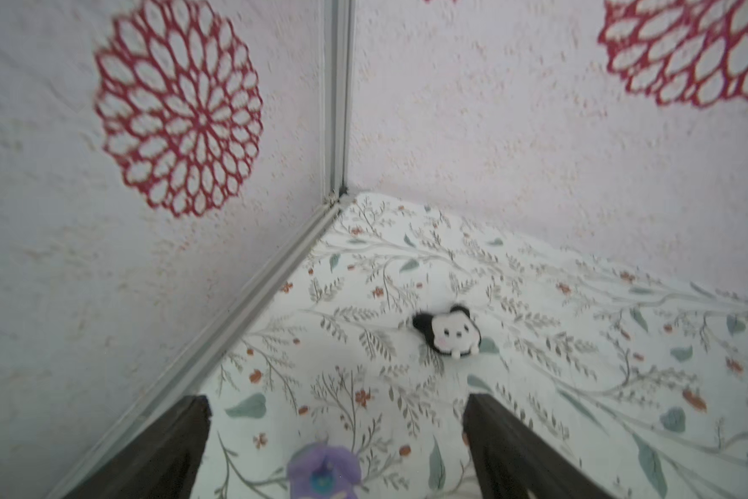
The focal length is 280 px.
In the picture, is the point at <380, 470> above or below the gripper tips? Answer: In the picture, the point at <380, 470> is below the gripper tips.
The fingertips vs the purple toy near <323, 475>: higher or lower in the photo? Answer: The fingertips are higher in the photo.
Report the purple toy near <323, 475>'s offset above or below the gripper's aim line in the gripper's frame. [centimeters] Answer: In the wrist view, the vertical jog that puts the tool tip in line with the purple toy near <323, 475> is 9.4 centimetres down.
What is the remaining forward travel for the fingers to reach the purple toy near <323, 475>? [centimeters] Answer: The axial distance from the jaws to the purple toy near <323, 475> is 2.8 centimetres.
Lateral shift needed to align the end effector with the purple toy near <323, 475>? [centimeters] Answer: The side offset from the fingertips to the purple toy near <323, 475> works out to 1.1 centimetres left.
